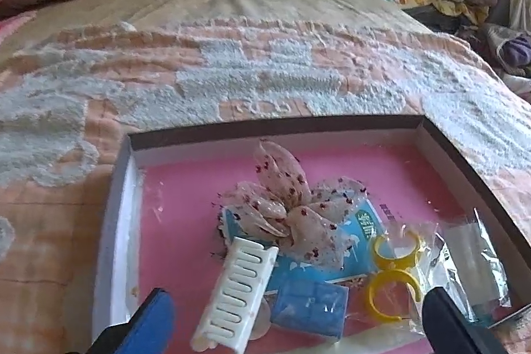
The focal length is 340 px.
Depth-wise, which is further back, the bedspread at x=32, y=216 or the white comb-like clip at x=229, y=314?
The bedspread is further.
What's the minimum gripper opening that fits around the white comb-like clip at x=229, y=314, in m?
Around 0.026 m across.
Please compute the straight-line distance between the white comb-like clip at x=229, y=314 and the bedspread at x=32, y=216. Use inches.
Somewhere around 8.4 in.
